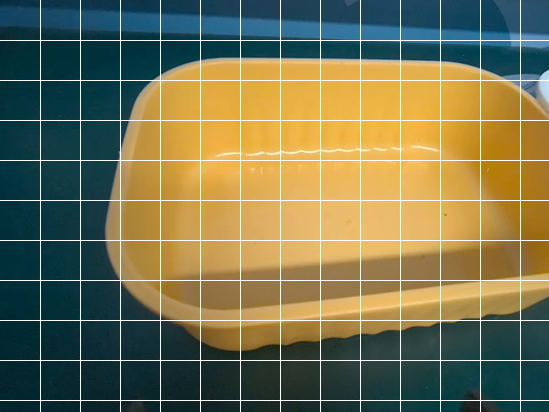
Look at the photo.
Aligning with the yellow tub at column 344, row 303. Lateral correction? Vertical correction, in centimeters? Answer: right 1.6, up 1.6
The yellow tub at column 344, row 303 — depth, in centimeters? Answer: 10.8
